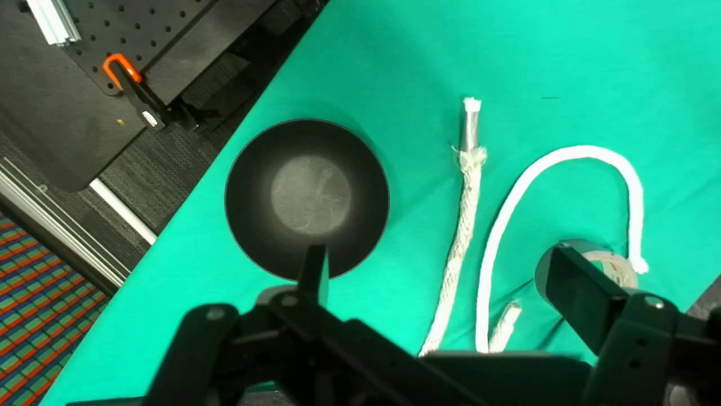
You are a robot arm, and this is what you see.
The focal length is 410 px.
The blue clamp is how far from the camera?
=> No blue clamp in view.
Where in the image do you see an orange-tipped clamp, and how far from the camera (in inches)?
=> (124, 70), 19.5 inches
What distance is the spot at pixel (632, 252) from the camera at?
=> Approximately 20.3 inches.
